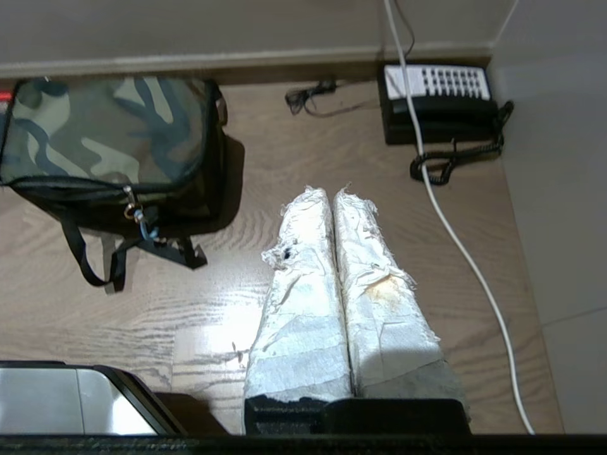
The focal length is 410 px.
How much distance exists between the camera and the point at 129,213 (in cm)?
62.5

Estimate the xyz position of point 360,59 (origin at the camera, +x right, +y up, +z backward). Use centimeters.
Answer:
(11.2, 33.1, -80.3)

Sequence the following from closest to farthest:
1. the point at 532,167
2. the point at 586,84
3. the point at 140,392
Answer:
the point at 140,392, the point at 586,84, the point at 532,167

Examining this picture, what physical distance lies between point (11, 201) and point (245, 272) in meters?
0.488

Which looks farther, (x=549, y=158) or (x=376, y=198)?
(x=376, y=198)

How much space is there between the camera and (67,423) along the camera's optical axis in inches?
15.79

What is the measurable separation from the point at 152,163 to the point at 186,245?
17.6cm

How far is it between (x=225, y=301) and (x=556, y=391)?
21.48 inches

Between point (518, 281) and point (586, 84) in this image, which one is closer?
point (586, 84)

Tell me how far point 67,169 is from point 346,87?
1.792ft

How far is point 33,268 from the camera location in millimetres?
728

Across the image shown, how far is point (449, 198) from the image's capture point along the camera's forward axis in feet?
2.487

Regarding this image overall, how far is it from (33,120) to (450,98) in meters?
0.697

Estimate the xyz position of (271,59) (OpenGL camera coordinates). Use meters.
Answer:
(-0.063, 0.331, -0.799)

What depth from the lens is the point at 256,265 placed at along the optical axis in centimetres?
72.1

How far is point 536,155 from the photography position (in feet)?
2.171

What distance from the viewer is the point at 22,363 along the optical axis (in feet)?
1.382

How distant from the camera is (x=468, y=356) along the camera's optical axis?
25.82 inches

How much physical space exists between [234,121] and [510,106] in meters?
0.519

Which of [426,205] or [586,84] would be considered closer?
[586,84]

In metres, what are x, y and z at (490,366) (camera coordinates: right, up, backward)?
(0.297, -0.221, -0.650)

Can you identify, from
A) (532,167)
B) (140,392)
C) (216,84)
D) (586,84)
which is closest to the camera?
(140,392)

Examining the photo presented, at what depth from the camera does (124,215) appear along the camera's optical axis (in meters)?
0.650
